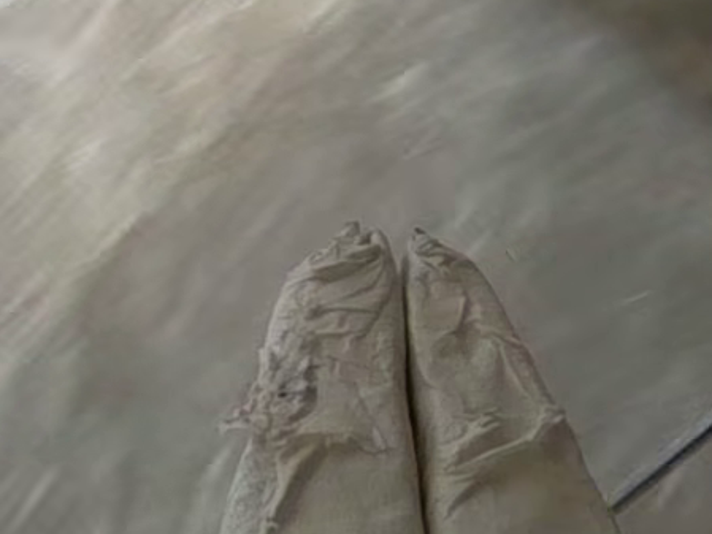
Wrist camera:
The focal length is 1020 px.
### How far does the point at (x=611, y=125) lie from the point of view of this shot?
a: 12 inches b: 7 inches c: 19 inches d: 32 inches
a

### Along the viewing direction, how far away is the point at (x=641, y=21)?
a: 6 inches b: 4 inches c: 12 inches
c

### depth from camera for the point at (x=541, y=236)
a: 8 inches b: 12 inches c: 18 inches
b

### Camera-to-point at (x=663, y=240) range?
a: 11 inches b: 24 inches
a

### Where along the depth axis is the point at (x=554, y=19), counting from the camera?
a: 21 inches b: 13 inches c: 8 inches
b

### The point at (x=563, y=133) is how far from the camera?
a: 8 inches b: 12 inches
b

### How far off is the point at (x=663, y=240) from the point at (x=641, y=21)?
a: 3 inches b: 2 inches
a

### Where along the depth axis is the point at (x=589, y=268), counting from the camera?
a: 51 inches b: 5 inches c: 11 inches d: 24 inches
c

